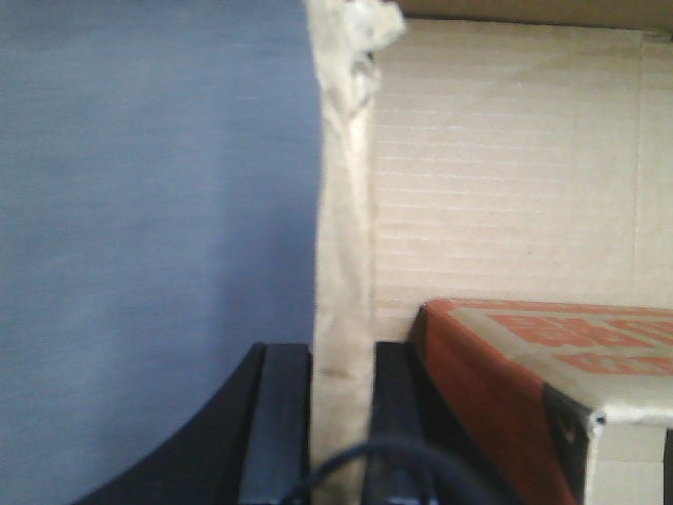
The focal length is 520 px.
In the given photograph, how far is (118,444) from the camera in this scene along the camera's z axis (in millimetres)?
436

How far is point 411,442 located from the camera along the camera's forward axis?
0.080m

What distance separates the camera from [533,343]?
16.3 cm

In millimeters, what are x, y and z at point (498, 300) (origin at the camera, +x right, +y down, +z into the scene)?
(88, 36, 262)

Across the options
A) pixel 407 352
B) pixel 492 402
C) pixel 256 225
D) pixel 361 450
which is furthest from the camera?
pixel 256 225

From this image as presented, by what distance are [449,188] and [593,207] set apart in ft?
0.245

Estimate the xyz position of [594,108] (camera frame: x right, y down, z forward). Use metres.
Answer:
(0.140, -0.063, 0.271)

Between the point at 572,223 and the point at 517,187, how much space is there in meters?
0.033

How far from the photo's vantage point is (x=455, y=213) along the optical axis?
0.266 meters

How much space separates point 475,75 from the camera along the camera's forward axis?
0.268 metres

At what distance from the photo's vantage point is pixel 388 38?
0.264 feet

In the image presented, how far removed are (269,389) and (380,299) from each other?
0.179 m

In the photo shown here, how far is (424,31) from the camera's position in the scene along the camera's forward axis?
26.9 cm

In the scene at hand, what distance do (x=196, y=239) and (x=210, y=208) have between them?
0.110 feet

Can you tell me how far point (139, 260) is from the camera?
0.507 meters

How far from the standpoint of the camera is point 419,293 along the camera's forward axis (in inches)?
10.45

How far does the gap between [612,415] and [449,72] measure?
0.650 feet

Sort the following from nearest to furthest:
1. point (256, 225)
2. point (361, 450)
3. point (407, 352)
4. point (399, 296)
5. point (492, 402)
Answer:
point (361, 450)
point (407, 352)
point (492, 402)
point (399, 296)
point (256, 225)

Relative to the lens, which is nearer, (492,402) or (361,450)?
(361,450)

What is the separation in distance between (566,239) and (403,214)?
0.084 m

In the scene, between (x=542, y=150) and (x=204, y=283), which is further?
(x=204, y=283)

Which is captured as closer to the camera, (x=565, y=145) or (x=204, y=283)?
(x=565, y=145)

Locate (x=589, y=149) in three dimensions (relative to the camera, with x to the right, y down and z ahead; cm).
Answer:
(13.7, -4.1, 27.1)
